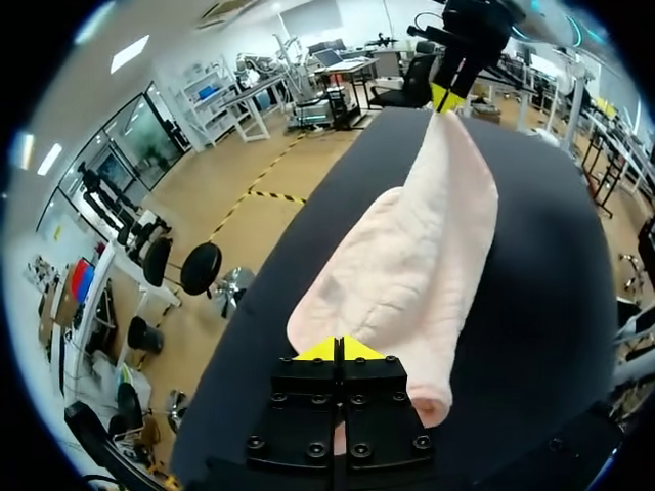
What's the depth of the surface at (239, 99) in this frame?
A. 3.74 m B. 1.89 m
B
Depth to the surface at (487, 357), please.
A. 0.05 m B. 0.37 m C. 0.10 m D. 0.19 m
D
Estimate the distance from the camera to the surface at (395, 106).
A. 0.78 m B. 1.39 m C. 2.50 m
B
So how far away from us is the surface at (359, 151) in this picture?
A. 0.46 m B. 0.79 m
A
Depth to the surface at (190, 153), please.
A. 1.49 m B. 0.68 m C. 3.23 m
C
What is the distance between the surface at (239, 99) and the surface at (212, 230), measured point to point?
A. 2.64 m B. 1.64 m
B
What's the depth of the surface at (278, 205) in this frame?
A. 1.60 m B. 2.66 m C. 0.96 m D. 0.58 m
A
